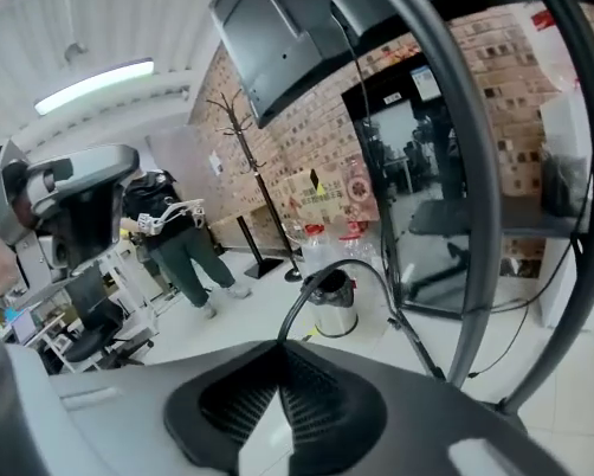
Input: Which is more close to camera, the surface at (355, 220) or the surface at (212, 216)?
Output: surface at (355, 220)
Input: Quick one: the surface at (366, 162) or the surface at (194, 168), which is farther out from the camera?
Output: surface at (194, 168)
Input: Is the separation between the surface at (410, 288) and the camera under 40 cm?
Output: No.
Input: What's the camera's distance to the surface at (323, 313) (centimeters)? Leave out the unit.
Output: 77.4
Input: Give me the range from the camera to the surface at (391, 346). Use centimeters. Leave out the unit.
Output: 64.9
